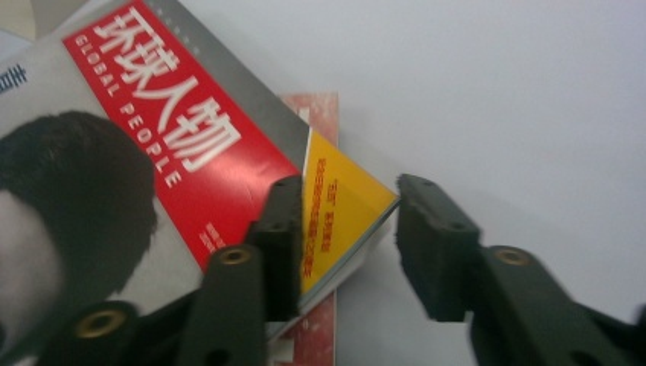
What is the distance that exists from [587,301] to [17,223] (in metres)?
0.24

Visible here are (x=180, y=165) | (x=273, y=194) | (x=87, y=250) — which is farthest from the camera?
(x=180, y=165)

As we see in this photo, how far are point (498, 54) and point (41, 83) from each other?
0.26 m

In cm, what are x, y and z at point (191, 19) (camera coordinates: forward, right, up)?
(18.2, -7.2, 9.0)

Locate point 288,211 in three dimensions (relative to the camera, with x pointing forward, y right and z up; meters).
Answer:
(0.083, -0.008, -0.007)

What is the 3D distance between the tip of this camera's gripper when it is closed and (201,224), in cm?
5.9

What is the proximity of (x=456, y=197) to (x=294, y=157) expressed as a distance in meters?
0.08

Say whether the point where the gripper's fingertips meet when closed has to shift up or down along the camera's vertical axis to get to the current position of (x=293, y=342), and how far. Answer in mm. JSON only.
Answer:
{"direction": "down", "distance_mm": 50}

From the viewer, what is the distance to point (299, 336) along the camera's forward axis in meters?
0.12

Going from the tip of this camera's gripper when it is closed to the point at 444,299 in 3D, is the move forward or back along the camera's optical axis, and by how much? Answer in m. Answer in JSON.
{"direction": "back", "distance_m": 0.036}

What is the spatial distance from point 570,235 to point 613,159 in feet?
0.16

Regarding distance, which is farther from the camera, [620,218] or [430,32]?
[430,32]

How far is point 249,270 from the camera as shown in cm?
6.6

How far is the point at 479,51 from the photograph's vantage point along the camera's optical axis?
19.8 cm

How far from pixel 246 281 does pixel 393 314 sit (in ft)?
0.31

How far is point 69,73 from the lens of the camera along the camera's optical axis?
6.83 inches

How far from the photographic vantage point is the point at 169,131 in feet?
0.49

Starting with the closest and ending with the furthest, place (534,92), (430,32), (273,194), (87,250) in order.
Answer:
(273,194) → (87,250) → (534,92) → (430,32)

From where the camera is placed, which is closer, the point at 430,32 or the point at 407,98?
the point at 407,98

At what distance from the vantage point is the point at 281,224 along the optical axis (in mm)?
76

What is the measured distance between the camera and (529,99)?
17.9 centimetres

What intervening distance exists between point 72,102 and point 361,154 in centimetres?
14.8

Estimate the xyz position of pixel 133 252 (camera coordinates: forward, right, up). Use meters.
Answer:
(0.127, -0.073, -0.027)

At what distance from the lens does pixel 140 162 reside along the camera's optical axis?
0.14 metres

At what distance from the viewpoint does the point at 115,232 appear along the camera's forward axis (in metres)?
0.13

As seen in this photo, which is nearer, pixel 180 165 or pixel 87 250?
pixel 87 250

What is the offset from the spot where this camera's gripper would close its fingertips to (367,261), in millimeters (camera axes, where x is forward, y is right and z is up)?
(37, 12, -29)
